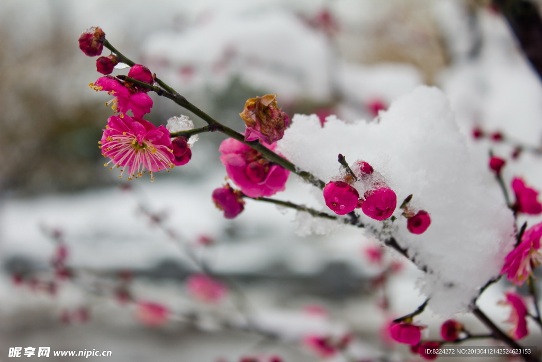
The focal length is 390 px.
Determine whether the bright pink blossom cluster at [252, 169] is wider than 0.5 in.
Yes
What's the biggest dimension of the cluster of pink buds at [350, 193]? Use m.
0.020 m
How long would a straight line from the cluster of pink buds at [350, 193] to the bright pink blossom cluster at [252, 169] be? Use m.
0.033 m
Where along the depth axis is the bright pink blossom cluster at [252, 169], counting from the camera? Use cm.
12.2 cm
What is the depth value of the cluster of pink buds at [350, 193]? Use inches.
4.1 in
